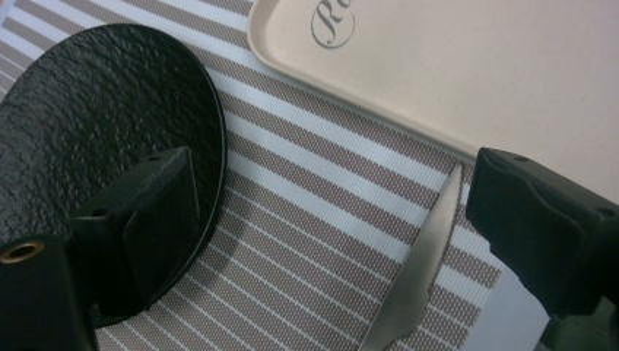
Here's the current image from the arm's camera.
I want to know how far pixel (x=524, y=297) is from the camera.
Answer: Close to 15.8 cm.
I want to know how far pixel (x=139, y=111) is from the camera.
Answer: Close to 22.2 cm.
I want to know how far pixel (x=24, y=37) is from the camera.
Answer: Close to 28.1 cm.
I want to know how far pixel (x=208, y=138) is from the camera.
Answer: Close to 19.6 cm.
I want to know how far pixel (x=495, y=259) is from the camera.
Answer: Close to 16.4 cm.
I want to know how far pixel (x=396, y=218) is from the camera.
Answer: Close to 18.0 cm.
